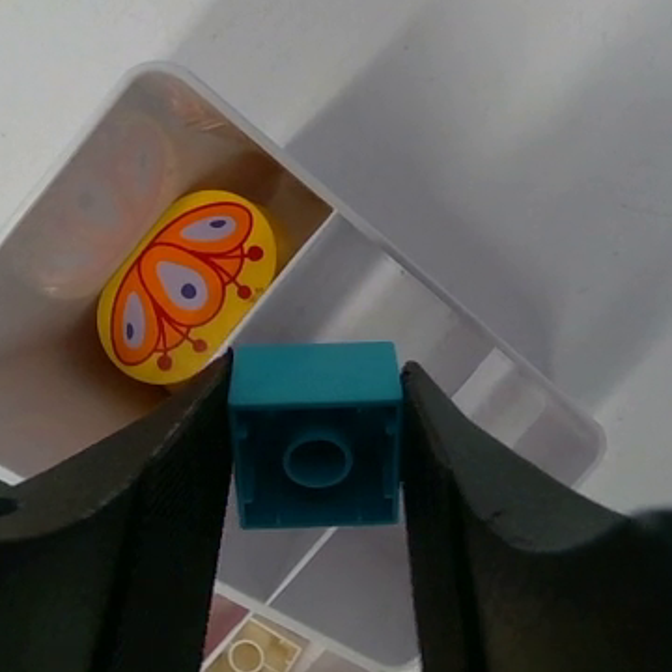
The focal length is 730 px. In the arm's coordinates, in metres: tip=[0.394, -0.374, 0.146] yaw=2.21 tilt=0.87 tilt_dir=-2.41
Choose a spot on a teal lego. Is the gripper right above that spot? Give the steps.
Teal lego: pixel (316, 434)
Spot straight below the gripper: (315, 371)
Error right in the picture ≈ 0.003 m
Error up in the picture ≈ -0.009 m
Picture right, in the arm's axes = (cos(yaw), sin(yaw)) = (cos(2.21), sin(2.21)) = (-0.597, 0.803)
Picture up, in the arm's axes = (-sin(yaw), cos(yaw)) = (-0.803, -0.597)
Move = error right × picture right + error up × picture up = 0.003 × (-0.597, 0.803) + (-0.009) × (-0.803, -0.597) = (0.005, 0.008) m
Target = tip + move = (0.394, -0.374) + (0.005, 0.008) = (0.399, -0.366) m
Distance to move = √(0.005² + 0.008²) = 0.009 m
Lined up (within 0.02 m)? 0.009 < 0.02, so yes
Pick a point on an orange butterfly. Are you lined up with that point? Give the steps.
Orange butterfly: pixel (187, 286)
Spot straight below the gripper: (315, 371)
Error right in the picture ≈ -0.048 m
Error up in the picture ≈ 0.016 m
Picture right, in the arm's axes = (cos(yaw), sin(yaw)) = (cos(2.21), sin(2.21)) = (-0.597, 0.803)
Picture up, in the arm's axes = (-sin(yaw), cos(yaw)) = (-0.803, -0.597)
Move = error right × picture right + error up × picture up = -0.048 × (-0.597, 0.803) + 0.016 × (-0.803, -0.597) = (0.016, -0.048) m
Target = tip + move = (0.394, -0.374) + (0.016, -0.048) = (0.410, -0.422) m
Distance to move = √(0.016² + (-0.048)²) = 0.051 m
Lined up (within 0.02 m)? 0.051 ≥ 0.02, so no
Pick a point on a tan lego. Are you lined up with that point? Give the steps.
Tan lego: pixel (243, 671)
Spot straight below the gripper: (315, 371)
Error right in the picture ≈ -0.043 m
Error up in the picture ≈ -0.128 m
Picture right, in the arm's axes = (cos(yaw), sin(yaw)) = (cos(2.21), sin(2.21)) = (-0.597, 0.803)
Picture up, in the arm's axes = (-sin(yaw), cos(yaw)) = (-0.803, -0.597)
Move = error right × picture right + error up × picture up = -0.043 × (-0.597, 0.803) + (-0.128) × (-0.803, -0.597) = (0.128, 0.042) m
Target = tip + move = (0.394, -0.374) + (0.128, 0.042) = (0.522, -0.332) m
Distance to move = √(0.128² + 0.042²) = 0.135 m
Lined up (within 0.02 m)? 0.135 ≥ 0.02, so no
